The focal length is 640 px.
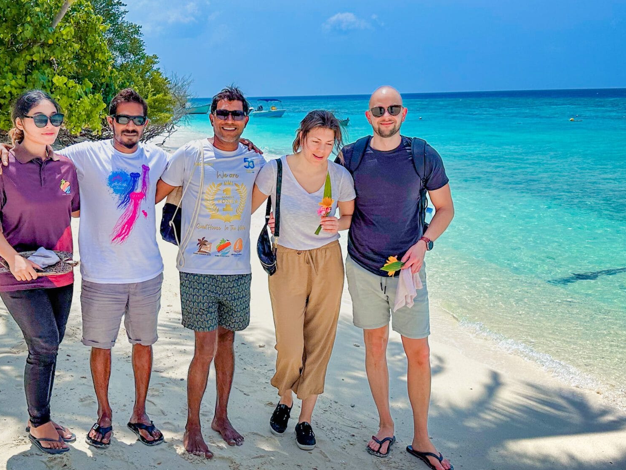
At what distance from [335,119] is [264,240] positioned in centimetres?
78

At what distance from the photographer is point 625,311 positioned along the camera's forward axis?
8.37m

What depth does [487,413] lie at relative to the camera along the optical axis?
4.86m

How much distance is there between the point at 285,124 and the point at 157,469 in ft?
190

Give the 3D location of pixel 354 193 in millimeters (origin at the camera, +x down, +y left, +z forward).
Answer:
(-236, -227, 3619)

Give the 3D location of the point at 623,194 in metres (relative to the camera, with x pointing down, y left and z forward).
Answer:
(-1.22, -9.06, 19.67)

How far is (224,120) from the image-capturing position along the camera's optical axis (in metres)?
3.39

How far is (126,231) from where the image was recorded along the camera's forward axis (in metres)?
3.22

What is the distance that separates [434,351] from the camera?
601 centimetres

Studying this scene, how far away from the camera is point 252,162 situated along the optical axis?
349cm

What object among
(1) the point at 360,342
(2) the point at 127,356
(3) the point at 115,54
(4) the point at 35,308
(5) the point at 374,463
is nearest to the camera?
(4) the point at 35,308

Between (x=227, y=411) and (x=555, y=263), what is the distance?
26.9 ft

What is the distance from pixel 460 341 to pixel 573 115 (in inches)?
2681

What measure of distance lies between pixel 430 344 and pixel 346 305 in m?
1.23

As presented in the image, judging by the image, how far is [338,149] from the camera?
12.5 feet

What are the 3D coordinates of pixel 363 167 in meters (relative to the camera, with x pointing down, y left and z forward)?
(-0.39, -0.28, 3.63)

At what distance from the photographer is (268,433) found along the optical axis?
12.6ft

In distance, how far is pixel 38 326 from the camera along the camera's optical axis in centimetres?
299

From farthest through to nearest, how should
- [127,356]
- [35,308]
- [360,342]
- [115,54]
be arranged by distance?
[115,54], [360,342], [127,356], [35,308]

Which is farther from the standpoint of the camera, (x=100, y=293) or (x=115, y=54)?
(x=115, y=54)

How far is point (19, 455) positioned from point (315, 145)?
85.7 inches

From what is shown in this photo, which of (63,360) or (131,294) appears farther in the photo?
(63,360)

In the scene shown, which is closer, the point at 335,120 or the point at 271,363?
the point at 335,120
